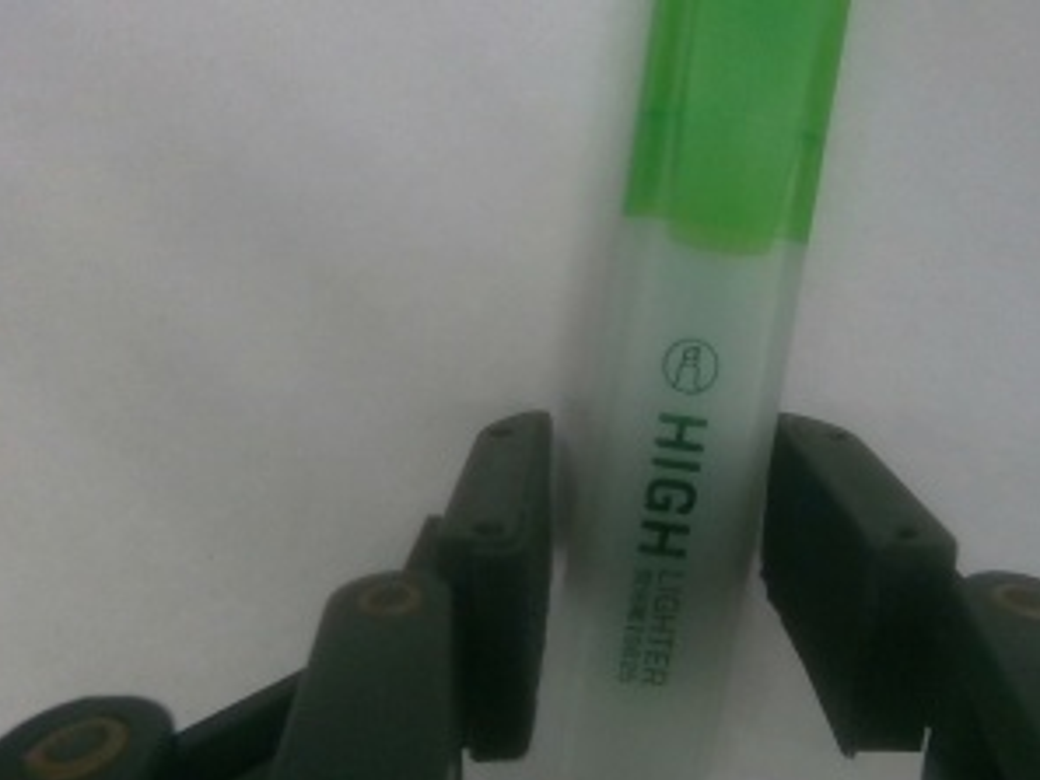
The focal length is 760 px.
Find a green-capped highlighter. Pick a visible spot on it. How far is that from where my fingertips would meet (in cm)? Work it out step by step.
Where the fingertips would meet: at (650, 463), depth ≈ 11.2 cm
Green-capped highlighter: at (744, 54), depth ≈ 8.4 cm
Ahead = object depth - fingertip depth = 8.4 - 11.2 = -2.8 cm
Right of the fingertips ≈ 0.8 cm
Down from the fingertips ≈ -4.7 cm
Straight-line distance = sqrt(ahead^2 + right^2 + down^2) = sqrt((-2.8)^2 + 0.8^2 + (-4.7)^2) = 5.5 cm
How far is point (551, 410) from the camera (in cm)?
12.1
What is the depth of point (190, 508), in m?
0.123
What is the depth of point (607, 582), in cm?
9.3
